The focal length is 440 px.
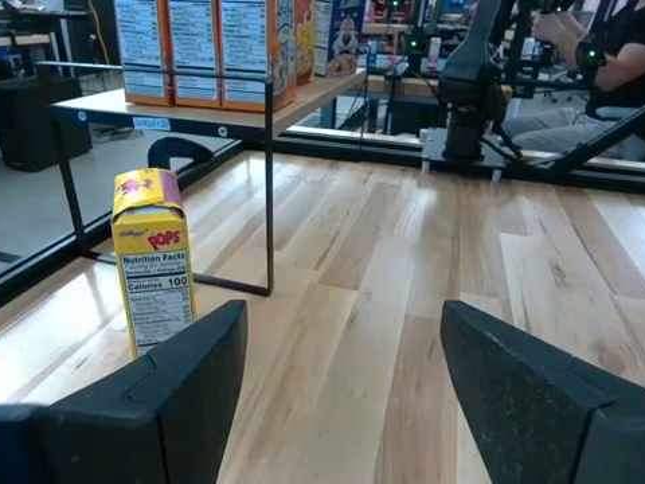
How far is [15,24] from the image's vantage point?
11.001 feet

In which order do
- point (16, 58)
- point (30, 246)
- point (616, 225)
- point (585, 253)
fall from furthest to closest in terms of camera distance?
point (16, 58)
point (30, 246)
point (616, 225)
point (585, 253)

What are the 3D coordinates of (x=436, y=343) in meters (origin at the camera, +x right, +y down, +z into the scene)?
(0.087, 0.078, 0.338)

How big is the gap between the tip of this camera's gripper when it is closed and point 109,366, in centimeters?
25.7

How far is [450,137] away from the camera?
686mm

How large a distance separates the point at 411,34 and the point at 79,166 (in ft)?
8.571

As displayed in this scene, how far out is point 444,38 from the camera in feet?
6.791

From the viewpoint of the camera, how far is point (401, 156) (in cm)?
72.4

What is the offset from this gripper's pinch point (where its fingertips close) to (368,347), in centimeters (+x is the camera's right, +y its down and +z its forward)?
(2.8, 6.0, 22.2)

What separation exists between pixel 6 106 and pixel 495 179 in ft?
11.041

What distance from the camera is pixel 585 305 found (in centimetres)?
39.1

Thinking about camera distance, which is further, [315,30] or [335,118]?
[335,118]

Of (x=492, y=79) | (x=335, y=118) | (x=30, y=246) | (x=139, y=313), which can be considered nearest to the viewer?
(x=139, y=313)

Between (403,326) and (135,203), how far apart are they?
0.736ft

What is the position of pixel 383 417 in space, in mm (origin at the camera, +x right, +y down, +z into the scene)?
(38, 111, 274)

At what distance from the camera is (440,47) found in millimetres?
2035

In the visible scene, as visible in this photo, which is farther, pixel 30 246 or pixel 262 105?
pixel 30 246

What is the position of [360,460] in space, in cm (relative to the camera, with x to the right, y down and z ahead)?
(2.2, 12.5, 24.7)

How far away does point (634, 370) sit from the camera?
0.320 metres

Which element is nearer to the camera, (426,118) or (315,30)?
(315,30)

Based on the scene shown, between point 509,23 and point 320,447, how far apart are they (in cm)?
64.6

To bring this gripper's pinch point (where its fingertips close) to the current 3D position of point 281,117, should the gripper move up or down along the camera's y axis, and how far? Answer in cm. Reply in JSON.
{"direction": "up", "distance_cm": 12.0}

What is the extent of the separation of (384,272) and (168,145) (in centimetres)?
40.9

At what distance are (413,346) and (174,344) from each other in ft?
0.920

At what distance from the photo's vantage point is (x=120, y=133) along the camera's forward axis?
398.4cm

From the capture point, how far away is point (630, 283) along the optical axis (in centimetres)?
42.8

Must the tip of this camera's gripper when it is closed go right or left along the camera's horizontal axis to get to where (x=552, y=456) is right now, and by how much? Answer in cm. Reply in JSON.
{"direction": "right", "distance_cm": 2.8}
